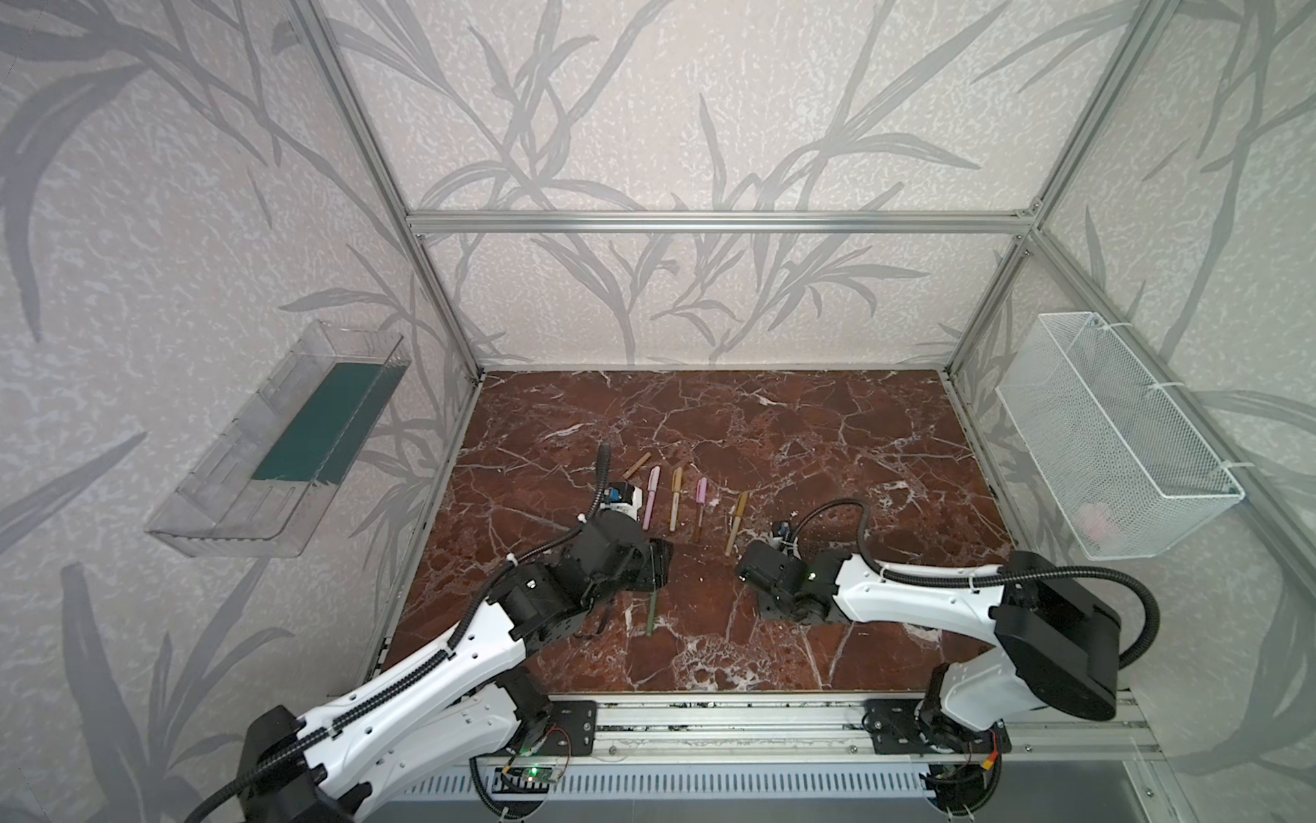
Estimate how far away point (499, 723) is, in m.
0.605
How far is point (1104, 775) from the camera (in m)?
0.722
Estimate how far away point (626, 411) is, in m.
1.160
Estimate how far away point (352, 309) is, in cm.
84.9
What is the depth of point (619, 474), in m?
1.047
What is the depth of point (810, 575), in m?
0.626
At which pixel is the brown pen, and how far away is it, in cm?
(643, 459), 106.8 cm
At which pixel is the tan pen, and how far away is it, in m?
(678, 473), 1.038 m
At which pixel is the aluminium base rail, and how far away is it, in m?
(821, 730), 0.766 m
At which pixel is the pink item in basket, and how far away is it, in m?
(1091, 520), 0.748 m
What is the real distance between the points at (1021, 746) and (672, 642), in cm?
53.4
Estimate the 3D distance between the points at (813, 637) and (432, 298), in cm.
99.9
